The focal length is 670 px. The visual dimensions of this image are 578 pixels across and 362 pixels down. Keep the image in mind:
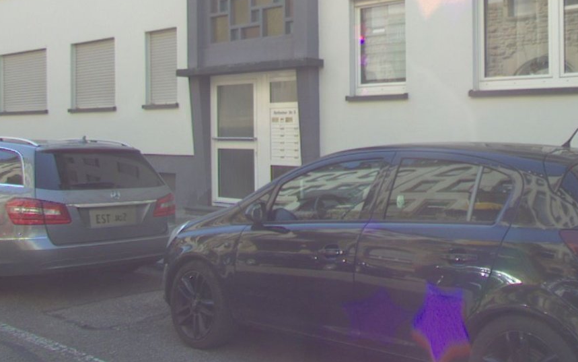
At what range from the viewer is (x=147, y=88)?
13000 millimetres

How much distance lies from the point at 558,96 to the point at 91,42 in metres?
10.0

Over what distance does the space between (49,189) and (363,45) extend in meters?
5.04

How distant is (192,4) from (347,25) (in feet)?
10.7

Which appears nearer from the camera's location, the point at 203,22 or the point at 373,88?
the point at 373,88

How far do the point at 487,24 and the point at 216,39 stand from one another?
5.15 metres

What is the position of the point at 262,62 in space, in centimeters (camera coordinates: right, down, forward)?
(-40, -182, 1059)

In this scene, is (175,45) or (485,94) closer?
(485,94)

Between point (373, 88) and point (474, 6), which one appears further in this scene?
point (373, 88)

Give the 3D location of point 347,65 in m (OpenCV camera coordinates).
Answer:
(0.85, -1.62, 9.54)

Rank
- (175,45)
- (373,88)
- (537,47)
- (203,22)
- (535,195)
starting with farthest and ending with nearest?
(175,45) > (203,22) > (373,88) > (537,47) > (535,195)

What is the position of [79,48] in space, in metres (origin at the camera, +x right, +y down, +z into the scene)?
(-4.44, -2.77, 14.71)

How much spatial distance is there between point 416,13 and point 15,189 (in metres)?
5.25

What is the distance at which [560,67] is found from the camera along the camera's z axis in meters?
7.51

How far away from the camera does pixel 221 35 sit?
463 inches

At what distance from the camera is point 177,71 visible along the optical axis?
12.2 meters

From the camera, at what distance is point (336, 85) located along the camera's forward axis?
9.72 metres

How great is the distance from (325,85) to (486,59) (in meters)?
2.57

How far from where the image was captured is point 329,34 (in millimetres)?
9738

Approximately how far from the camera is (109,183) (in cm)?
669

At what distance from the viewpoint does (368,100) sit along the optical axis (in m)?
9.27

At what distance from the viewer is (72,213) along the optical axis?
20.9 feet

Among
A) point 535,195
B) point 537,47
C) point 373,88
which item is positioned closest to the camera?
point 535,195
